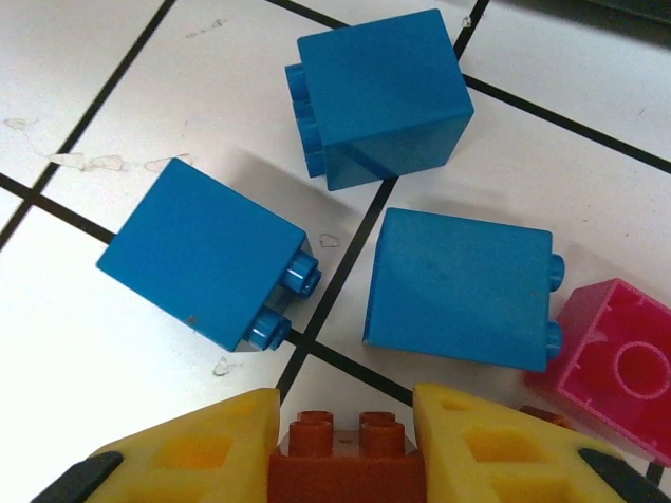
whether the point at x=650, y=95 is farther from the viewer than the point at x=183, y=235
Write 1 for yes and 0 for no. 1
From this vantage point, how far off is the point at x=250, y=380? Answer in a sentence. The estimated depth of the point at x=250, y=380 from the camera is 0.119 m.
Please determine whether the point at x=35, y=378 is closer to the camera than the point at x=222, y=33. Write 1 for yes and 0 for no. 1
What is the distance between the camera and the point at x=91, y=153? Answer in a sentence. The camera sees the point at x=91, y=153 at a depth of 0.136 m.
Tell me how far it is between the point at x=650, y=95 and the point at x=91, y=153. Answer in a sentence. The estimated distance from the point at x=91, y=153 to the point at x=650, y=95 is 0.184 m.
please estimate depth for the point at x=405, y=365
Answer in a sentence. The picture puts the point at x=405, y=365 at a depth of 0.119 m.
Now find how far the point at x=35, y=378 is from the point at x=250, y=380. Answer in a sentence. The distance from the point at x=250, y=380 to the point at x=35, y=378 is 0.063 m.
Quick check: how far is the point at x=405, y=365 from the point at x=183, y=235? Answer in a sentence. A string stretched from the point at x=405, y=365 to the point at x=183, y=235 would measure 0.070 m.
